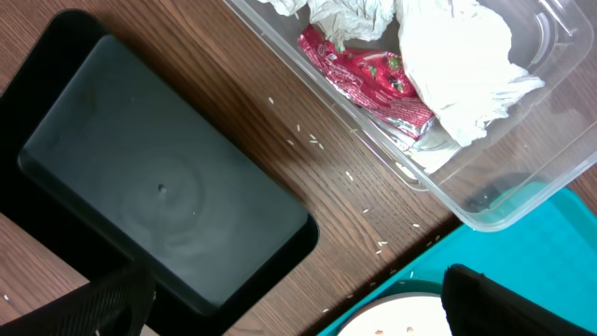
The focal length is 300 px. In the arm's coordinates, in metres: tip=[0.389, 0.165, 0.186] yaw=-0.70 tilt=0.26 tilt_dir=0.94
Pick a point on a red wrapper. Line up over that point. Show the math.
Red wrapper: at (364, 73)
Going straight down, the gripper lands at: (302, 165)
Gap right in the image ≈ 0.047 m
Gap up in the image ≈ 0.079 m
Image right, in the arm's axes = (cos(yaw), sin(yaw)) = (cos(-0.70), sin(-0.70)) = (0.765, -0.644)
Image up, in the arm's axes = (-sin(yaw), cos(yaw)) = (0.644, 0.765)
Move = gap right × image right + gap up × image up = 0.047 × (0.765, -0.644) + 0.079 × (0.644, 0.765) = (0.087, 0.030) m
New position = tip + move = (0.389, 0.165) + (0.087, 0.030) = (0.476, 0.195) m
Distance to move = √(0.087² + 0.030²) = 0.092 m
Lined up before moving (within 0.02 m)? 0.092 ≥ 0.02, so no
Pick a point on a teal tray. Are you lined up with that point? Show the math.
Teal tray: at (535, 257)
Going straight down, the gripper lands at: (302, 165)
Gap right in the image ≈ 0.226 m
Gap up in the image ≈ -0.087 m
Image right, in the arm's axes = (cos(yaw), sin(yaw)) = (cos(-0.70), sin(-0.70)) = (0.765, -0.644)
Image up, in the arm's axes = (-sin(yaw), cos(yaw)) = (0.644, 0.765)
Move = gap right × image right + gap up × image up = 0.226 × (0.765, -0.644) + (-0.087) × (0.644, 0.765) = (0.117, -0.212) m
New position = tip + move = (0.389, 0.165) + (0.117, -0.212) = (0.506, -0.047) m
Distance to move = √(0.117² + (-0.212)²) = 0.242 m
Lined up (within 0.02 m)? 0.242 ≥ 0.02, so no
